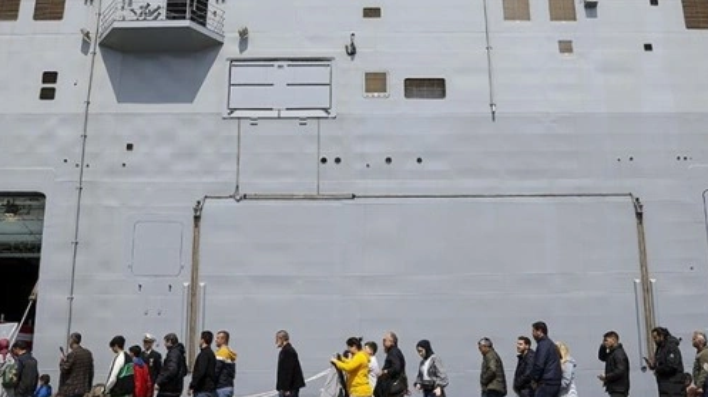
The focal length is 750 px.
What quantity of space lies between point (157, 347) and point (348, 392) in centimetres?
582

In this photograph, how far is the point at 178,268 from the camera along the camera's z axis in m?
13.3

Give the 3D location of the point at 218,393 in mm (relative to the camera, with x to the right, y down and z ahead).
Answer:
(-1480, 2134, 8292)

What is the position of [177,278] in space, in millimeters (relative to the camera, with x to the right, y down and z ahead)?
(-3094, 1394, 13220)

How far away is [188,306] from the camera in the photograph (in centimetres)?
1307

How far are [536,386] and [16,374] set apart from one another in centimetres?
595

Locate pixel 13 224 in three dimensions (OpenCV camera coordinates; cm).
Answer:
(-710, 53, 1574)

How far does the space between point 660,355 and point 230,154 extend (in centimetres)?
826

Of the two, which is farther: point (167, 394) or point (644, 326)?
point (644, 326)

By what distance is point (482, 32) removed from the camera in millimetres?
14227

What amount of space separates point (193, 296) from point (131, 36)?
16.2 feet

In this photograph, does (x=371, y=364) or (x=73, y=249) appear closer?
(x=371, y=364)

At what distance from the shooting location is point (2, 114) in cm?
1402

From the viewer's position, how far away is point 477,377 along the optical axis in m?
12.7

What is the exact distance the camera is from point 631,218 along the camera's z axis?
43.5 ft

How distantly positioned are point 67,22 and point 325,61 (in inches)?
200

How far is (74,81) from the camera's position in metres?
14.1

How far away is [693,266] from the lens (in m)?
13.1

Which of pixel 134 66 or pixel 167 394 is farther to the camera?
pixel 134 66

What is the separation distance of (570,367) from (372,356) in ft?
7.22

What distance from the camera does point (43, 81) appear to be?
14.2 m
